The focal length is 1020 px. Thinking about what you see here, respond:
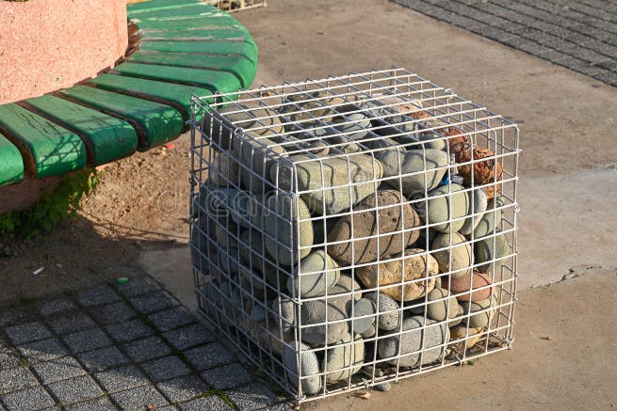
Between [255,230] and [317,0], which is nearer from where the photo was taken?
[255,230]

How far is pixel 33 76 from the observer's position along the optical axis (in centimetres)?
460

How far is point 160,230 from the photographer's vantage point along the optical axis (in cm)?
492

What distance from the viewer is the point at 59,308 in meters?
4.23

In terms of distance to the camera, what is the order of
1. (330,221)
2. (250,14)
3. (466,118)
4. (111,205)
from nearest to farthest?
(330,221) < (111,205) < (466,118) < (250,14)

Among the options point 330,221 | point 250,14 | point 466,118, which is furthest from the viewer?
point 250,14

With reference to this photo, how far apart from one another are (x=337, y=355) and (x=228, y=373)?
442 mm

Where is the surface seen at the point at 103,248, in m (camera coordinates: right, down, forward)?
(-0.95, 0.20, 4.72)

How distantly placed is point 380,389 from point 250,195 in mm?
854

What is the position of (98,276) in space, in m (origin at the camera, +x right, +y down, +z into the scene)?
(-0.92, 0.31, 4.49)

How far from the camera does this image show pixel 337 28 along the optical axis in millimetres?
8030

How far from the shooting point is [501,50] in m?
7.67

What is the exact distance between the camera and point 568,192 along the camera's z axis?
543 cm

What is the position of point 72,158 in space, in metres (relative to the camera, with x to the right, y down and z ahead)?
(-0.95, -0.19, 4.13)

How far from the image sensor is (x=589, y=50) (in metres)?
7.65

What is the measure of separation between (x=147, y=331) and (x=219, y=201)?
645mm

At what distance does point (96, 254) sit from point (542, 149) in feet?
8.97

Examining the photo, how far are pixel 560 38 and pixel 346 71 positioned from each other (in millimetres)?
1949

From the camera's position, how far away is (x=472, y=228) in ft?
12.4

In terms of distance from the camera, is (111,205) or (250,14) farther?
(250,14)

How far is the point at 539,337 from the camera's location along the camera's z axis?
4.12 m

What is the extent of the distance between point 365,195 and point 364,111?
0.49 m

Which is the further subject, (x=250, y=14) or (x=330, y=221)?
(x=250, y=14)
